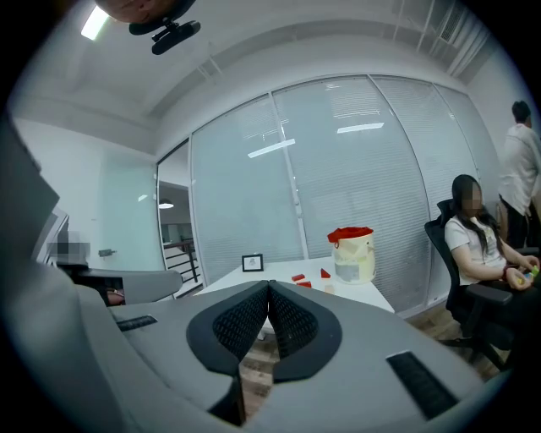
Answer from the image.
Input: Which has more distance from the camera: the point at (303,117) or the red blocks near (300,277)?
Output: The point at (303,117) sits farther back.
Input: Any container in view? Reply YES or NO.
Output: YES.
